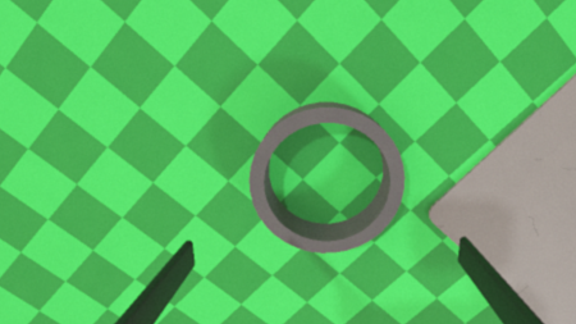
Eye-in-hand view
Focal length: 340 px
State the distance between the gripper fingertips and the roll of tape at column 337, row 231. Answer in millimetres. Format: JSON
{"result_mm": 101}

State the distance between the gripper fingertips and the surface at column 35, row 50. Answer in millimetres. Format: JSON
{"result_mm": 210}

